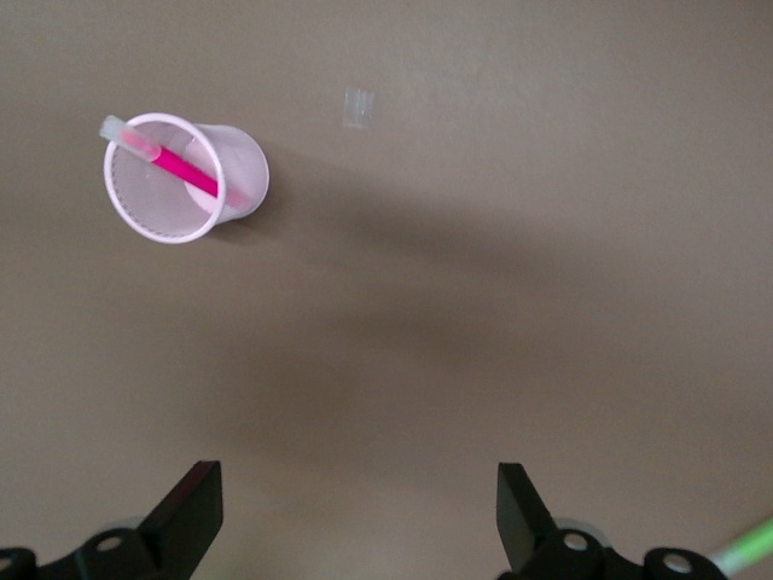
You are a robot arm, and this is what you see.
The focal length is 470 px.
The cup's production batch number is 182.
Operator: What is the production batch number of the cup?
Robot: The cup's production batch number is 182.
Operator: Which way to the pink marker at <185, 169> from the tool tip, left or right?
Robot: Left.
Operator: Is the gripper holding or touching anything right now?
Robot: No, the gripper's jaws are open with nothing between them.
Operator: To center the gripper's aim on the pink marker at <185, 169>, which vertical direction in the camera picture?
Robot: Up.
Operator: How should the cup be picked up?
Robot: Grip its sides gently and keep it upright
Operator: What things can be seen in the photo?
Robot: Cup, pink marker, clear tape, green object, gripper jaws, plain surface
